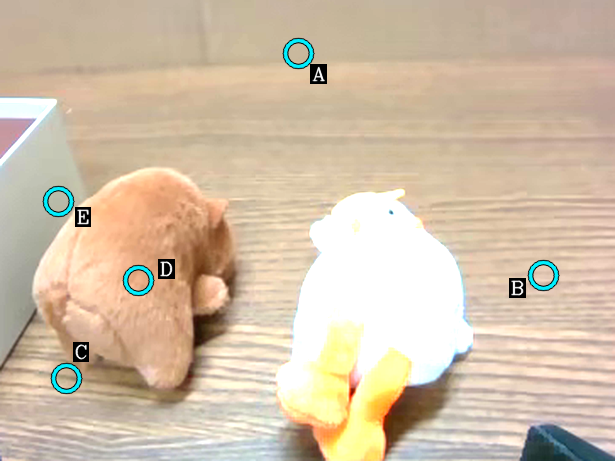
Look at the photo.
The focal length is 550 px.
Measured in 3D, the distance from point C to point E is 11.8 centimeters.
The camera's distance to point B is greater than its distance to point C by 6.6 centimeters.
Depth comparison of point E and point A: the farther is point A.
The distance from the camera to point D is 24.5 centimeters.
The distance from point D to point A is 41.7 centimeters.
